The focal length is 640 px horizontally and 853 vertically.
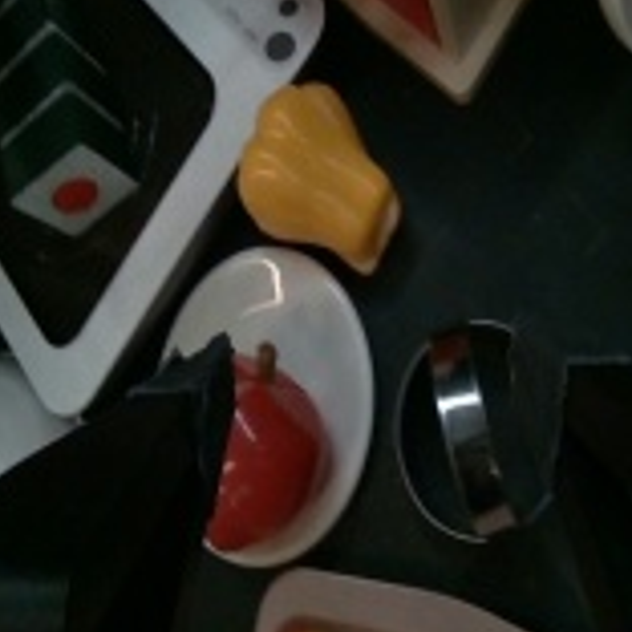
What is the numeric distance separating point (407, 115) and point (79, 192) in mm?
138

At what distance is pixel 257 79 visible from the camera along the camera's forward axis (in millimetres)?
260

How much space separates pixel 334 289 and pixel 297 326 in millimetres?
20

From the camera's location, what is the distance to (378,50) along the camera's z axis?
27.8cm

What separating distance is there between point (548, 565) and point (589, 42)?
0.153 meters

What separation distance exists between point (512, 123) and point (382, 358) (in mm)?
89

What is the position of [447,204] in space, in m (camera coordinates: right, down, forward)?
(0.054, -0.034, 0.257)

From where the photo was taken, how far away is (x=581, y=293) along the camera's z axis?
0.764ft

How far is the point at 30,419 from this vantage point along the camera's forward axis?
26.6cm

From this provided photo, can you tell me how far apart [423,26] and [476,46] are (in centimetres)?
2.2

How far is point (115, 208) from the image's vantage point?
0.902 ft

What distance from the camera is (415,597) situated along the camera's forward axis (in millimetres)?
230

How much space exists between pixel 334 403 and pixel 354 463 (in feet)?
0.065

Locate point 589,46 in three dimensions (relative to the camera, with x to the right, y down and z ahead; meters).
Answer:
(0.110, -0.081, 0.246)

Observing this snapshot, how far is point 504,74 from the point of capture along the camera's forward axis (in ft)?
0.843

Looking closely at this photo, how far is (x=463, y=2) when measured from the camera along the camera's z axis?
0.773 feet

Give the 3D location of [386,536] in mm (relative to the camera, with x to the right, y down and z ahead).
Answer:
(27, 63, 247)

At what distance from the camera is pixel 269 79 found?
25.8cm
